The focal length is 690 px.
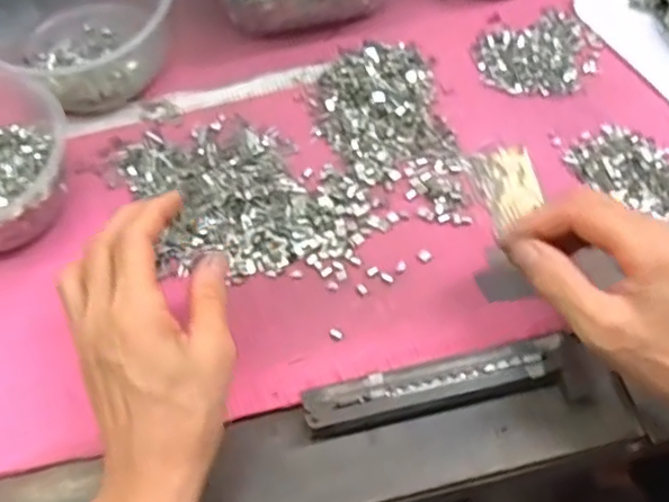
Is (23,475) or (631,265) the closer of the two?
(631,265)

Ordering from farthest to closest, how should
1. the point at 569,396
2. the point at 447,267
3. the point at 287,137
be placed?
the point at 287,137 > the point at 447,267 > the point at 569,396

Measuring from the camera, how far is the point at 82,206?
443 millimetres

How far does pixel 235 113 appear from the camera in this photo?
18.69 inches

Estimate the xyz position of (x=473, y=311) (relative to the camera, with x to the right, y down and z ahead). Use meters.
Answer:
(0.082, 0.036, 0.406)

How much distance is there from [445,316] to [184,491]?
179 millimetres

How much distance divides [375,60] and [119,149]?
186 millimetres

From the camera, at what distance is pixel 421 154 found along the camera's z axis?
45.5cm

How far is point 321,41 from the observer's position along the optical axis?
0.510 meters

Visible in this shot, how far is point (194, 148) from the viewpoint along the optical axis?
0.459 meters

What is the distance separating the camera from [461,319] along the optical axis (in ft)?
1.323

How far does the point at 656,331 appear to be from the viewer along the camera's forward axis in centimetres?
30.6

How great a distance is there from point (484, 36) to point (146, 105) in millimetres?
248

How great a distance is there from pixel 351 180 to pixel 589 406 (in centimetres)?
19.5

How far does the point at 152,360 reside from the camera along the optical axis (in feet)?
1.017

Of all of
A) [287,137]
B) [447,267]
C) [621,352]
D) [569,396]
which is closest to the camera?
[621,352]

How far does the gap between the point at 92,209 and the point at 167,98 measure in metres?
0.098

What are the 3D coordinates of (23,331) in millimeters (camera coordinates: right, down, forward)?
(-185, 48, 406)

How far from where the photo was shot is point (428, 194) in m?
0.440

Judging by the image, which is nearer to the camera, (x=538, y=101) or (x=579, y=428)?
(x=579, y=428)

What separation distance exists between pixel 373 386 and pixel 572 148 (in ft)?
0.705

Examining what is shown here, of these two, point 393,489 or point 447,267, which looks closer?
point 393,489

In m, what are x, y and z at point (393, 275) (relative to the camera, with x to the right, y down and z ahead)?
(0.036, 0.015, 0.414)
